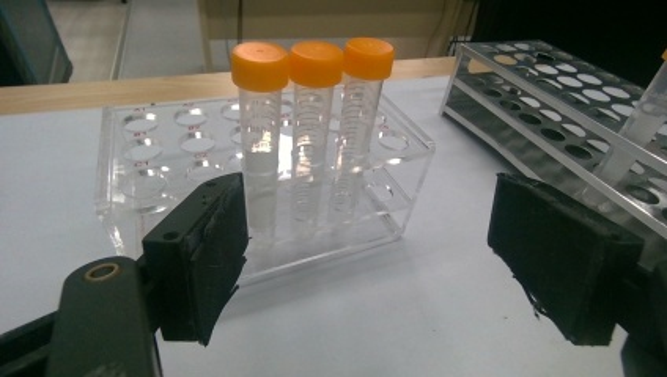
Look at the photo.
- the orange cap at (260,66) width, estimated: 19 mm
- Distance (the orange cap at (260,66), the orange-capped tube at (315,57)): 21 mm
